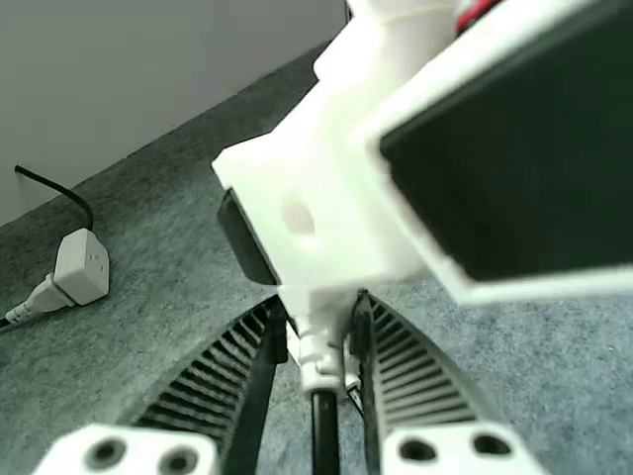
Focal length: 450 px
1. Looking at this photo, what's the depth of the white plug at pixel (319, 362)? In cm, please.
Roughly 11.3 centimetres.
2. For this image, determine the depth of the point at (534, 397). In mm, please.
Roughly 209 millimetres.
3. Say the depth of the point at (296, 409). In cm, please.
Roughly 22.6 centimetres.
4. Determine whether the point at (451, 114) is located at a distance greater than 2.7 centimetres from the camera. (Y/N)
Y.
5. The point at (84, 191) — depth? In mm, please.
Roughly 469 millimetres.
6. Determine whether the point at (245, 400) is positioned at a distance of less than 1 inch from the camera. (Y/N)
N.
